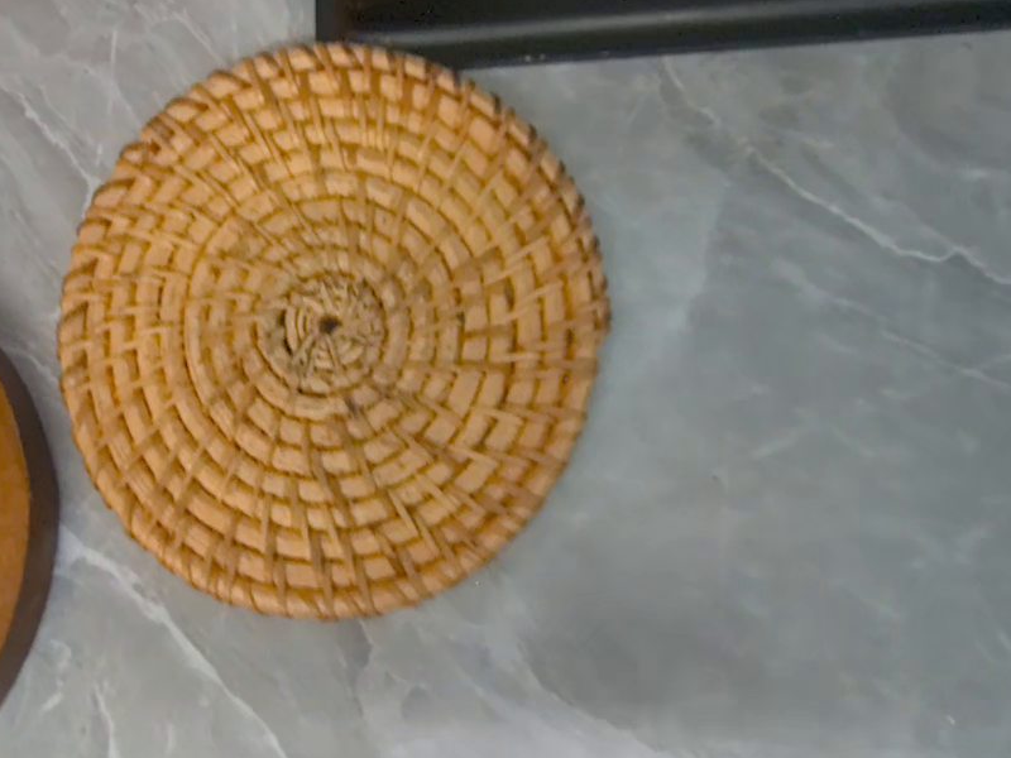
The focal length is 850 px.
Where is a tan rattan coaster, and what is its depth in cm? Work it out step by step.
Position in the image: (334, 298)
Edges: (260, 609), (398, 56)
Apparent span = sqrt((398 - 260)^2 + (609 - 56)^2) = 570 px
Actual span ≈ 10.6 cm
Distance from the camera = focal length * actual span / apparent span = 850 * 10.6 / 570 = 15.8 cm
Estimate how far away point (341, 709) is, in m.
0.162
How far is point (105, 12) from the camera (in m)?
0.187
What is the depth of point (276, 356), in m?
0.167
